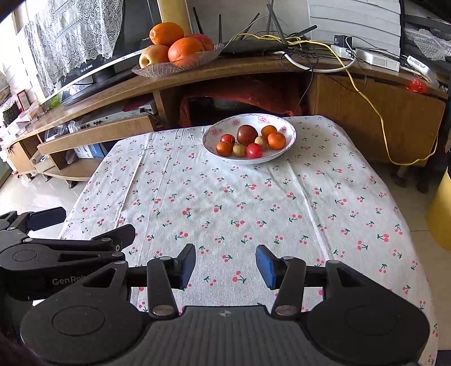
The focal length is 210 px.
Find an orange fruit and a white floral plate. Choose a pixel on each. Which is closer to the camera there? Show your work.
Orange fruit: pixel (165, 33), depth: about 39.4 cm
White floral plate: pixel (229, 125), depth: about 45.2 cm
Compare the depths: 39.4 < 45.2
Answer: orange fruit
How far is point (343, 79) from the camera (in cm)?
37.9
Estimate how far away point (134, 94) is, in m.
0.454
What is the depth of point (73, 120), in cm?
56.3
